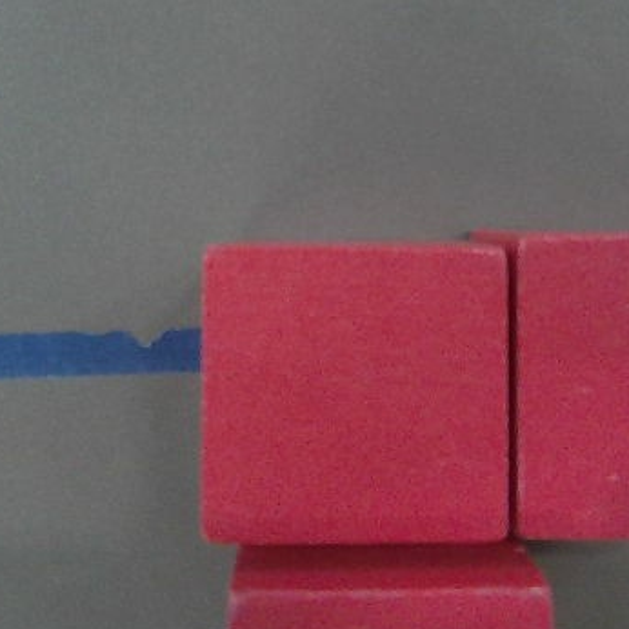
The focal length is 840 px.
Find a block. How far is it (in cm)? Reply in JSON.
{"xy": [357, 359], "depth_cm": 14.0}
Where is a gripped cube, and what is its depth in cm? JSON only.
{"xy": [402, 597], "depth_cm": 13.2}
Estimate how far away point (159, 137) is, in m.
0.190
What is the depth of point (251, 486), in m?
0.139
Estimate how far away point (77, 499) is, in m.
0.189
